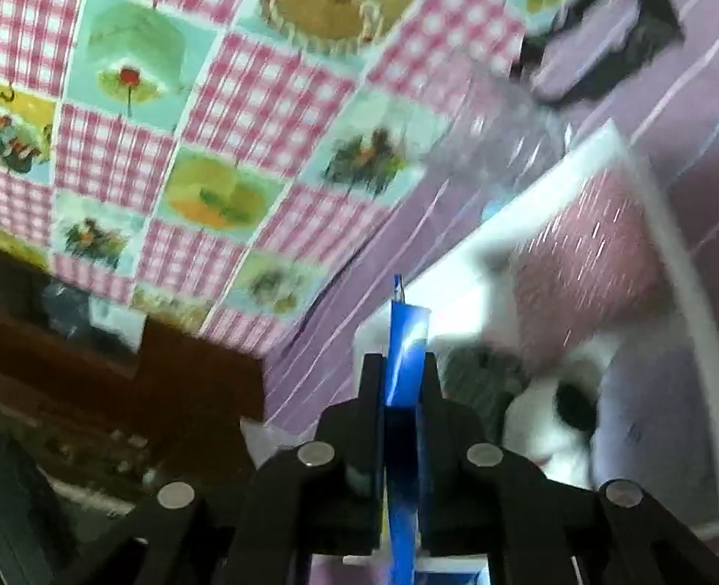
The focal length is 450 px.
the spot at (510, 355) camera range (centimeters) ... 25.6
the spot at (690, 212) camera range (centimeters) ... 17.5
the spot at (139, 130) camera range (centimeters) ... 35.8
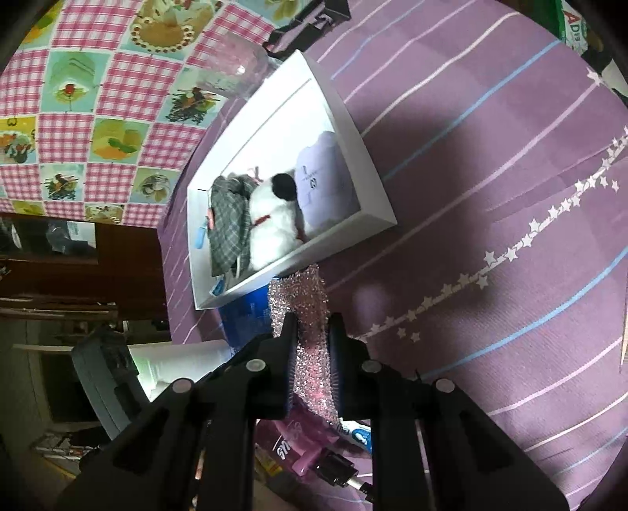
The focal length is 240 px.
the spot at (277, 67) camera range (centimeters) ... 22.1
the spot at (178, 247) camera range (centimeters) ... 49.2
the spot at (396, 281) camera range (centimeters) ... 15.0
